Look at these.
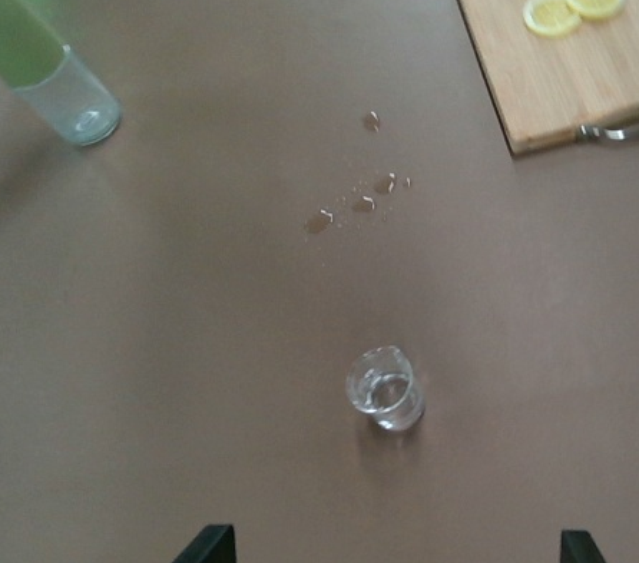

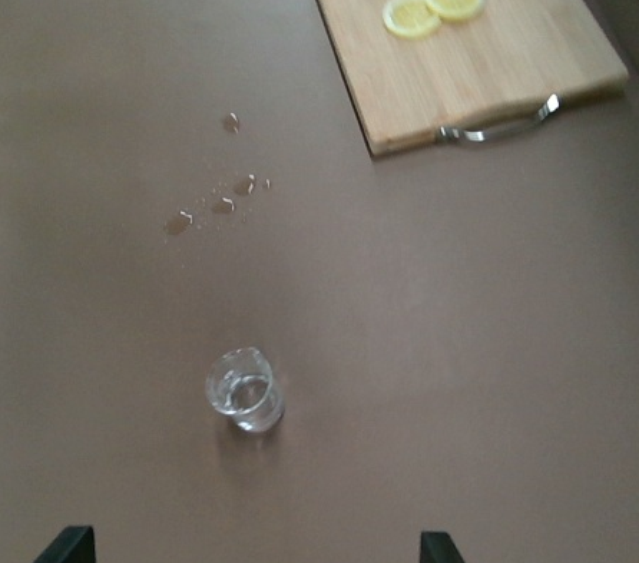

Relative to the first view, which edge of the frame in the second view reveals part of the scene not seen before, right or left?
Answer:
right
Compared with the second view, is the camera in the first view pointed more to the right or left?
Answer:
left
